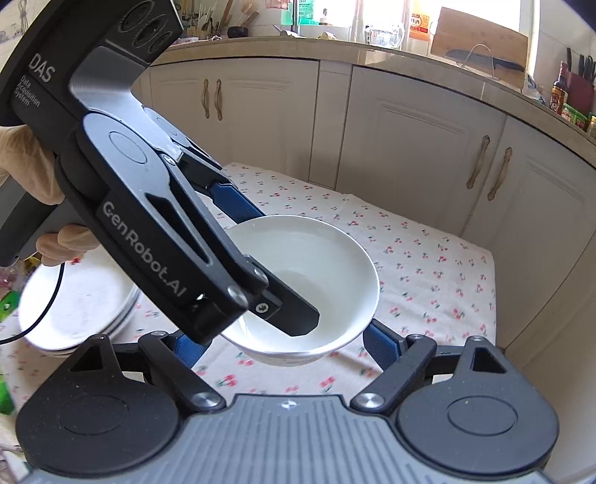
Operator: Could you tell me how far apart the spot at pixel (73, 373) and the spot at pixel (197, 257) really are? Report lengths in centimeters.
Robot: 5.0
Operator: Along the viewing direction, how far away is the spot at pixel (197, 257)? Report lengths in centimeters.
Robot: 7.1
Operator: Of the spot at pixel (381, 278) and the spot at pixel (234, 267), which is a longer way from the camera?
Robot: spot at pixel (381, 278)
